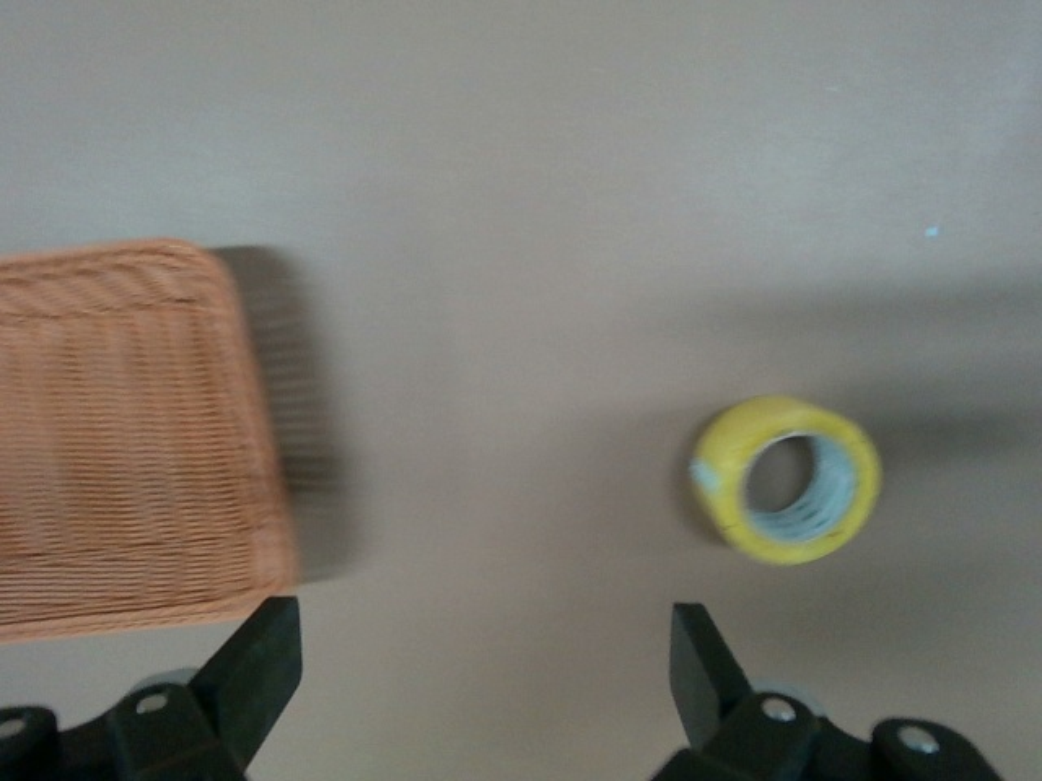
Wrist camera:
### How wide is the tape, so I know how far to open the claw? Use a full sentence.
Edge to edge, the tape spans 12.0 centimeters.

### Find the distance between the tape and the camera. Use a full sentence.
The tape sits 43.6 centimeters from the camera.

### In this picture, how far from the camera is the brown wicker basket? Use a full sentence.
The distance between the camera and the brown wicker basket comes out to 45.9 centimeters.

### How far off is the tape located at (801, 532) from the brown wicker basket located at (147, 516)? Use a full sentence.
The actual distance between the brown wicker basket located at (147, 516) and the tape located at (801, 532) is close to 47.0 centimeters.

